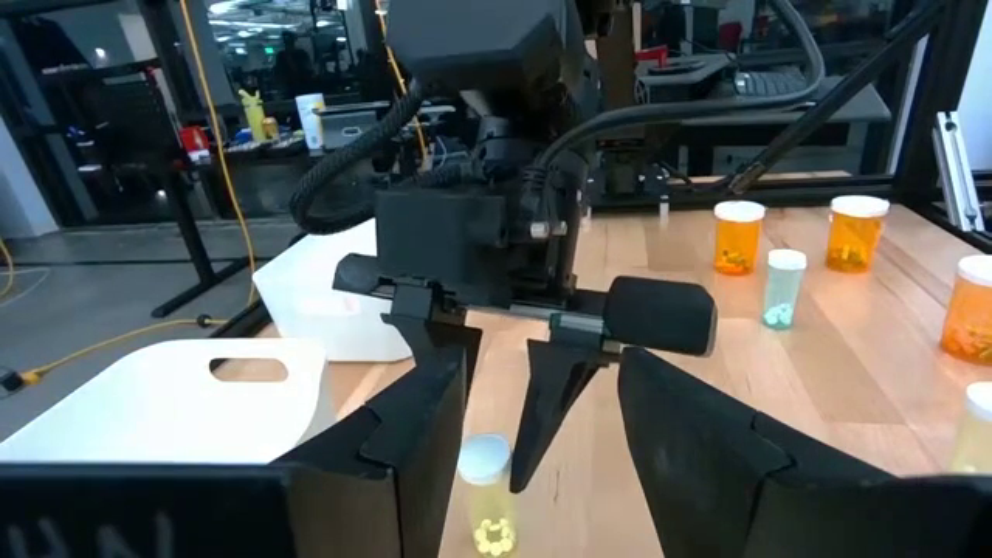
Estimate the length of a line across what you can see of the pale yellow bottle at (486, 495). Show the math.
Actual size ≈ 2.2 cm
Opposite edges: (466, 497), (510, 494)
Size in the image = √((510 - 466)² + (497 - 494)²) = 44 px
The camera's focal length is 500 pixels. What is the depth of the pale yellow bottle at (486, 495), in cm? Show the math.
Distance = focal length × actual size / size in the image = 500 × 2.2 / 44 = 25.0 cm
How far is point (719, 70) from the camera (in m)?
1.131
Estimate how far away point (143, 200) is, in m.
3.691
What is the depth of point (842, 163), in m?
0.917
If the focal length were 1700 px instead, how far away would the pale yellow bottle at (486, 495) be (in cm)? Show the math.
Distance = focal length × actual size / size in the image = 1700 × 2.2 / 44 = 85.0 cm
